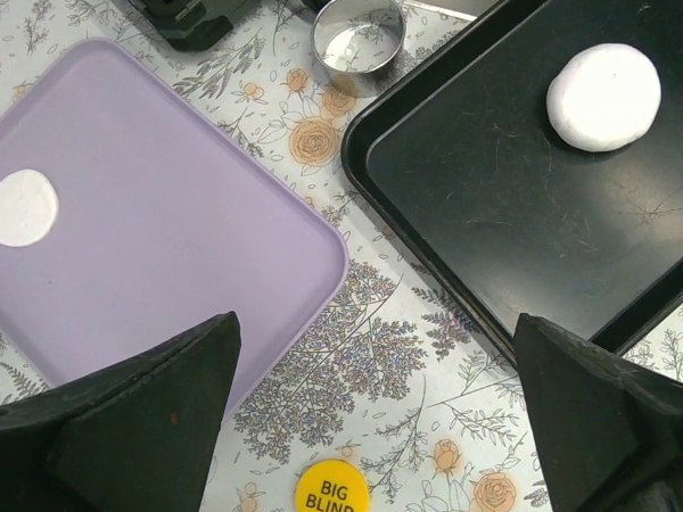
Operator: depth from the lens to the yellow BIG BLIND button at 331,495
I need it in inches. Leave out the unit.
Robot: 12.8
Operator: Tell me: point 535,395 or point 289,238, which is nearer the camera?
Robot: point 535,395
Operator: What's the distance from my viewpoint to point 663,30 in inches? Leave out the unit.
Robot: 13.8
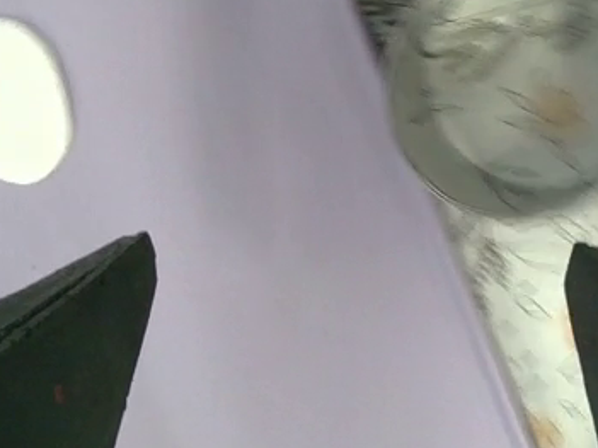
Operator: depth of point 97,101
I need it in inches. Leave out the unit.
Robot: 10.8
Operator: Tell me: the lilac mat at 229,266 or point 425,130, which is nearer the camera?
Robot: point 425,130
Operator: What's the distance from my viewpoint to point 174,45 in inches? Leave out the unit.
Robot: 10.0
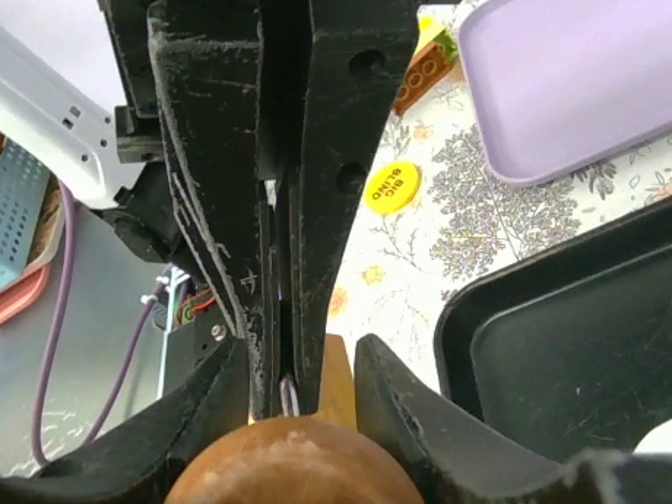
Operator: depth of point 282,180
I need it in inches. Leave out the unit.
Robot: 6.2
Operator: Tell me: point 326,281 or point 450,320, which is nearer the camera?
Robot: point 326,281
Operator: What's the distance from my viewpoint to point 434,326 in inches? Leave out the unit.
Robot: 16.0
